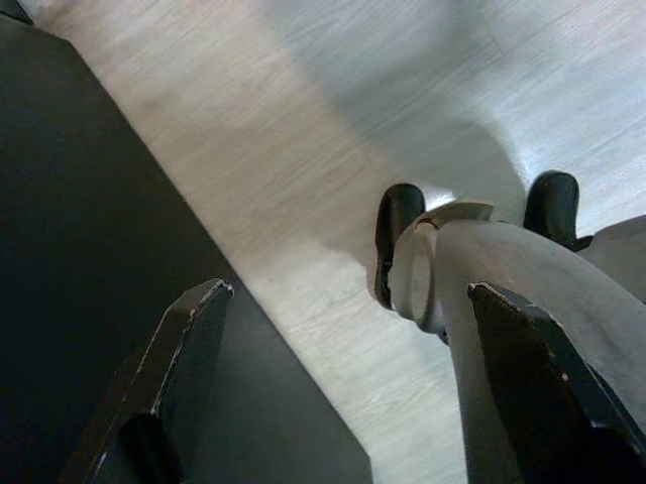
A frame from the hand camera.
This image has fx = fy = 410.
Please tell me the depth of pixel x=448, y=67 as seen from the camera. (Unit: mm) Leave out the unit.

549

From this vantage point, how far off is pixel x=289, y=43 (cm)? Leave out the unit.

56.1

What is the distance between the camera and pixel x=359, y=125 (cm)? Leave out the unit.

57.1

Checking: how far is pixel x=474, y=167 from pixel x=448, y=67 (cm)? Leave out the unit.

13.9

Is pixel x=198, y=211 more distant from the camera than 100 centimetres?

No.

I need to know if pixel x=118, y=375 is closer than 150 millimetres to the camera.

Yes.

